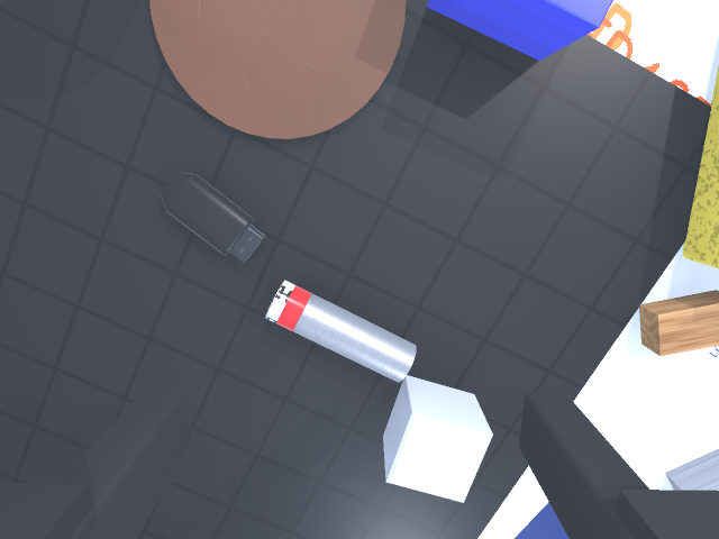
- Say how far the tool tip is from the coaster seen at (280,58). No need to be exact. Tell me briefly.
- Roughly 14 centimeters.
- How far is the block seen at (435,439) in front of your fingers, counting only the gripper's forward direction? No need to be exact. Answer in a sentence.
- It's 6 centimeters.
- You're trying to reach the block seen at (681,323). Move left or right? Tell me briefly.
- Right, I think.
- From the gripper's perspective, how far above or below its aim is the plug seen at (210,216)? No need to be exact. Answer in a sentence.
- Go 4 centimeters up.
- The battery seen at (342,331) closer than 3.1 centimeters to the fingertips? Reply YES or NO.
- NO.
- In gripper-forward terms, how far away is the plug seen at (210,216) from the tips? No need to be exact. Tell me briefly.
- Around 8 centimeters to go.
- Tell me if pixel (701,226) is further right than the fingers. Reply YES or NO.
- YES.
- how far pixel (287,148) from gripper fingers
No need to be exact. Tell me briefly.
- 12 centimeters from the fingertips.
